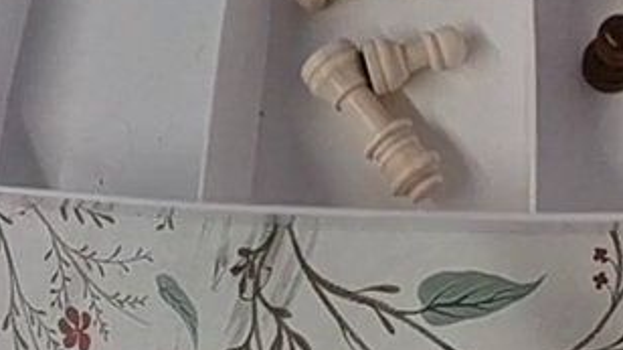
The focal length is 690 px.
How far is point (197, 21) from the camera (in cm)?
22.0
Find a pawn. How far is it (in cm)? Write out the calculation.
Position in the image: (395, 61)
Endpoints: (366, 72), (464, 39)
Size in pixels = √((464 − 366)² + (72 − 39)²) = 103 px
Real size ≈ 2.9 cm
Distance from the camera = focal length × real size ÷ size in pixels = 690 × 2.9 ÷ 103 = 19.4 cm
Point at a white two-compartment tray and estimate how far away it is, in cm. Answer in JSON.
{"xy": [130, 41], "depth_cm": 22.5}
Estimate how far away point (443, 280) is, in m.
0.178
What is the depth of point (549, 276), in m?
0.172
